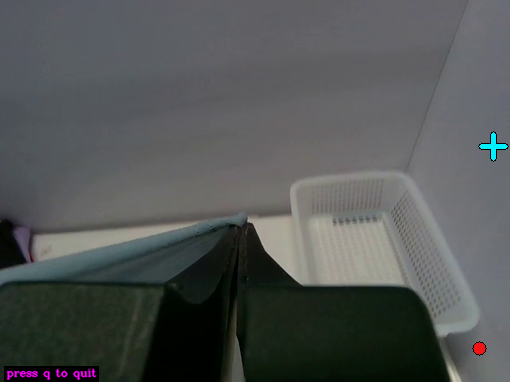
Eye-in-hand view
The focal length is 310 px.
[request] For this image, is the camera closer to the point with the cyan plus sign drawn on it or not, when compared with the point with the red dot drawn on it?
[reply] Yes.
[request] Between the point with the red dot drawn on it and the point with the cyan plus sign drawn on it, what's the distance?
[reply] 32.5 centimeters.
